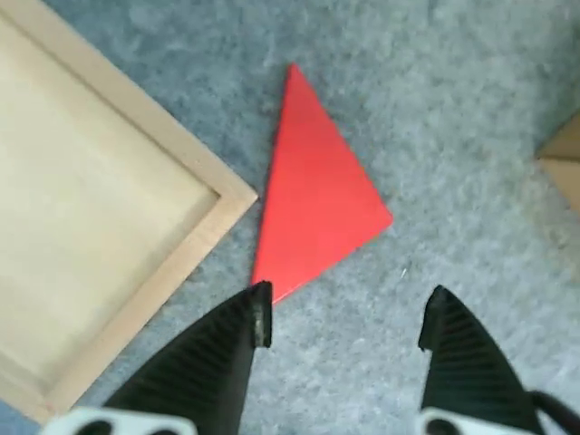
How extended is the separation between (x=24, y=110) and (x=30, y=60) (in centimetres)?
1.7

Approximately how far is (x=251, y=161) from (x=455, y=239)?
3.53 inches

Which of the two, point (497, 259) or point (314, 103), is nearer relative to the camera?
point (314, 103)

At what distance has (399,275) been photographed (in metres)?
0.17

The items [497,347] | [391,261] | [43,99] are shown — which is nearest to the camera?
[497,347]

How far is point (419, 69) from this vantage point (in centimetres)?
15.6

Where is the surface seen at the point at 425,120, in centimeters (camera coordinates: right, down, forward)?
(4.9, -3.8, 16.0)

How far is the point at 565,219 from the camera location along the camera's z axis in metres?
0.17

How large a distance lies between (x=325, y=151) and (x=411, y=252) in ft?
0.18

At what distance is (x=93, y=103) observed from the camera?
145 mm

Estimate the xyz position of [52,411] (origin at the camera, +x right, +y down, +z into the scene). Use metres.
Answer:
(-0.095, 0.074, 0.156)

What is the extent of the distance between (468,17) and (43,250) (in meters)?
0.18

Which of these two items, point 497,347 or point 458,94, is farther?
point 458,94

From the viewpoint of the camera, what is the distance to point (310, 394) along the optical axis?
176mm

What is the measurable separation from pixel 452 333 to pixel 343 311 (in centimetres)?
7.5

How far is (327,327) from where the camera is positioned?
0.562 ft

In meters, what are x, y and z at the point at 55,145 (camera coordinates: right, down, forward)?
(-0.087, -0.026, 0.146)

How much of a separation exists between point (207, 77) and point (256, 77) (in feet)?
0.06

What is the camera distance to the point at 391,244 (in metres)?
0.17

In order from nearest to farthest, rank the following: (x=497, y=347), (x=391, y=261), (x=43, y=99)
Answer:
1. (x=497, y=347)
2. (x=43, y=99)
3. (x=391, y=261)

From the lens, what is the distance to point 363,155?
6.30 inches

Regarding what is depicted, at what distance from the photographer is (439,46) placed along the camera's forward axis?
15.5 centimetres

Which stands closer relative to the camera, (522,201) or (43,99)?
(43,99)
